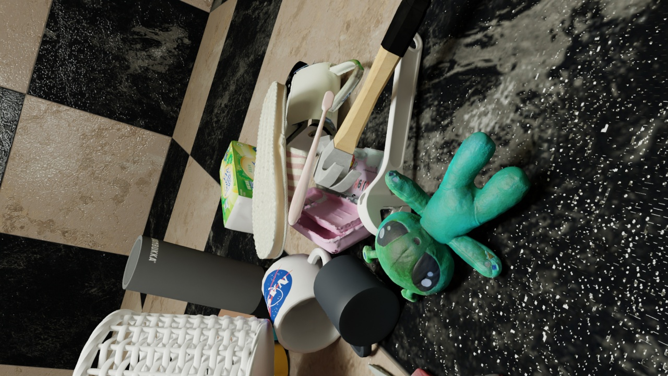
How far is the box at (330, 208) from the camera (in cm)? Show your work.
Edge pixels: (368, 147), (326, 251)
True size ≈ 15.4 cm
Size in pixels = √((368 − 326)² + (251 − 147)²) = 112 px
Focal length ≈ 480 px
Distance from the camera = focal length × true size ÷ size in pixels = 480 × 15.4 ÷ 112 = 66.0 cm
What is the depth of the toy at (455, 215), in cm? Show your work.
Edge pixels: (483, 132), (409, 301)
True size ≈ 17.0 cm
Size in pixels = √((483 − 409)² + (301 − 132)²) = 184 px
Distance from the camera = focal length × true size ÷ size in pixels = 480 × 17.0 ÷ 184 = 44.3 cm
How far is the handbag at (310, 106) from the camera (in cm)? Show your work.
Edge pixels: (358, 61), (288, 143)
True size ≈ 17.0 cm
Size in pixels = √((358 − 288)² + (143 − 61)²) = 108 px
Distance from the camera = focal length × true size ÷ size in pixels = 480 × 17.0 ÷ 108 = 75.6 cm
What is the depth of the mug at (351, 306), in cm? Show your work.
Edge pixels: (321, 268), (388, 335)
True size ≈ 10.6 cm
Size in pixels = √((388 − 321)² + (335 − 268)²) = 95 px
Distance from the camera = focal length × true size ÷ size in pixels = 480 × 10.6 ÷ 95 = 53.6 cm
